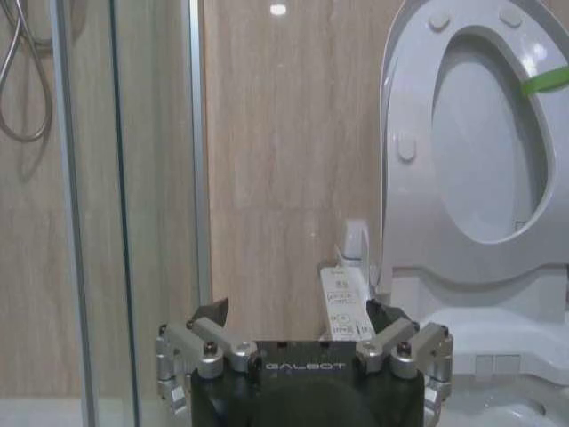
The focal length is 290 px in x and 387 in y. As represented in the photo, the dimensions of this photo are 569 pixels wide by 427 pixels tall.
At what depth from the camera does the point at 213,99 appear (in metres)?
0.830

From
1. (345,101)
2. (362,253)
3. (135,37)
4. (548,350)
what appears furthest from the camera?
(345,101)

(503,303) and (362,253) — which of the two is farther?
(362,253)

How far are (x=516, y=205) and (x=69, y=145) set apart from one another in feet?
2.434

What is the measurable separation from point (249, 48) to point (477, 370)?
0.779 m

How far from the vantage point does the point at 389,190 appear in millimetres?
495

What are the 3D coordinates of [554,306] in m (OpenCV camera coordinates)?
(0.455, 0.113, 0.490)

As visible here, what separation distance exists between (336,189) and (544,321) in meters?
0.504

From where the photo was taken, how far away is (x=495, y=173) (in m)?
0.550

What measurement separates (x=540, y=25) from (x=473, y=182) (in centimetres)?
24.7

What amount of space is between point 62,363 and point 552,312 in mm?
1209

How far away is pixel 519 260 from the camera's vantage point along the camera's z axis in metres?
0.485

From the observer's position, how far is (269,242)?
0.847 metres

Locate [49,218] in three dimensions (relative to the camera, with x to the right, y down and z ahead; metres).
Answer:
(-0.704, 0.002, 0.851)

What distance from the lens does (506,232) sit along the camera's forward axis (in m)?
0.545

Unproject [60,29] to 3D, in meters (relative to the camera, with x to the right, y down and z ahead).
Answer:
(-0.292, -0.182, 0.371)

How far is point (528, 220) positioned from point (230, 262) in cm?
69.2

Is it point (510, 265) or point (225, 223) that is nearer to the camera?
point (510, 265)

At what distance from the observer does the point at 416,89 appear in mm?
524

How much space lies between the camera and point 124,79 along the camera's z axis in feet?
1.643

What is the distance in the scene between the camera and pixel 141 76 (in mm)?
570

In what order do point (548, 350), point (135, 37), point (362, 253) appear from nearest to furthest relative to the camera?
1. point (548, 350)
2. point (135, 37)
3. point (362, 253)
